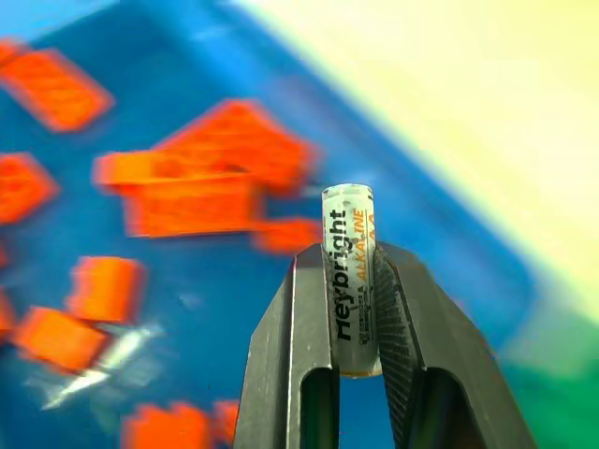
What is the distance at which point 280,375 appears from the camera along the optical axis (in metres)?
0.059

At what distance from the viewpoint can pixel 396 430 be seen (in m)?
0.069

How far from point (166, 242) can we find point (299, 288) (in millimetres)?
136

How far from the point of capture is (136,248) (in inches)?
7.51

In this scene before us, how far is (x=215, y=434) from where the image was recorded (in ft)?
0.504

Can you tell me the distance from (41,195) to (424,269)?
212mm

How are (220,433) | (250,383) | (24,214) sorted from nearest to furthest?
(250,383) < (220,433) < (24,214)

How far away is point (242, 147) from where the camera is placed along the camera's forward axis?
8.22 inches

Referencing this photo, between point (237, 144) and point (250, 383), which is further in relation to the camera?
point (237, 144)

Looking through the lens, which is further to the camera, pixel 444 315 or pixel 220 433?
pixel 220 433

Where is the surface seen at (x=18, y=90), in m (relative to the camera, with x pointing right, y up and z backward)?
(-0.175, 0.085, -0.232)

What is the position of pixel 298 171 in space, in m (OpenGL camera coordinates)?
(0.002, 0.029, -0.204)

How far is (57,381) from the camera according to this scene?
0.169 meters

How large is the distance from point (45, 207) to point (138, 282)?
72 mm

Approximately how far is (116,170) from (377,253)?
0.170m

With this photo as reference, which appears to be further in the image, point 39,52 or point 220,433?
point 39,52

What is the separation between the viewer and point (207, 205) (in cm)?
19.5

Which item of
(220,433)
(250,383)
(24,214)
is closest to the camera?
(250,383)

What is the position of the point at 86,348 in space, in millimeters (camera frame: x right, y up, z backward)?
(-99, -59, -174)

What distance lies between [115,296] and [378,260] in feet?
0.479

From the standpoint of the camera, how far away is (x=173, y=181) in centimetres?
19.9

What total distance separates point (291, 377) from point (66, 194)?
19.7 centimetres

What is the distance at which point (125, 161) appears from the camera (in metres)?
0.207
